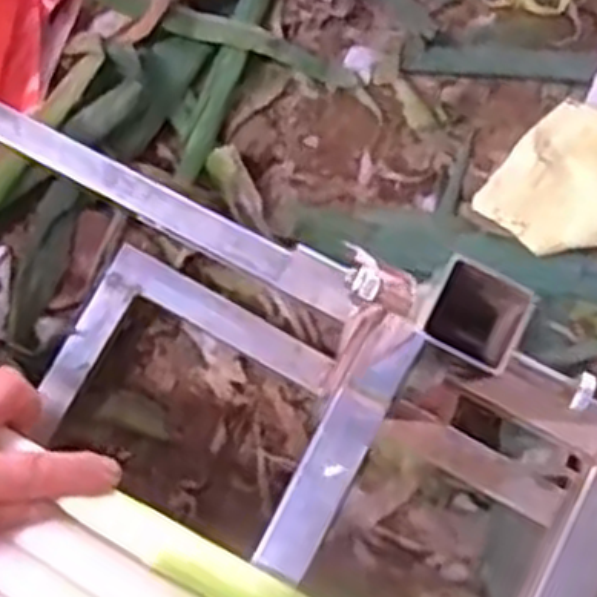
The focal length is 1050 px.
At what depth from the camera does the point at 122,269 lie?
70.6cm

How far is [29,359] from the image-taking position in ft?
2.298

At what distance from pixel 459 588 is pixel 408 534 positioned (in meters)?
0.043

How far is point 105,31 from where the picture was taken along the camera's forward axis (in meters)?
0.765

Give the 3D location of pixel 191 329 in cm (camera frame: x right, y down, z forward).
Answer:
(-7.7, 2.1, 74.8)

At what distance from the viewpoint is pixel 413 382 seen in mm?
642

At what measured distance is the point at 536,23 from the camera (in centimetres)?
82.1

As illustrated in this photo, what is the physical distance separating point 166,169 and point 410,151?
184 millimetres

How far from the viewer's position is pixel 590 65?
812 millimetres

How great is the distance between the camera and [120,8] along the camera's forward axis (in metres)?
0.762

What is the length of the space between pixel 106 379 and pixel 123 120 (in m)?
0.186

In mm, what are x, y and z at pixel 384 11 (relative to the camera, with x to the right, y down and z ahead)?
(67, -224, 815)

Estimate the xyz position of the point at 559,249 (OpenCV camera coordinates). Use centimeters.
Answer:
(18.0, -3.6, 76.2)

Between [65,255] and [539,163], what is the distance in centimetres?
35.1

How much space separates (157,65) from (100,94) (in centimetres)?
5.6

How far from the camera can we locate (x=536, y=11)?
2.689ft

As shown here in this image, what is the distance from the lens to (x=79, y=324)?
705 mm

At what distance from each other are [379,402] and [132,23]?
1.237 ft
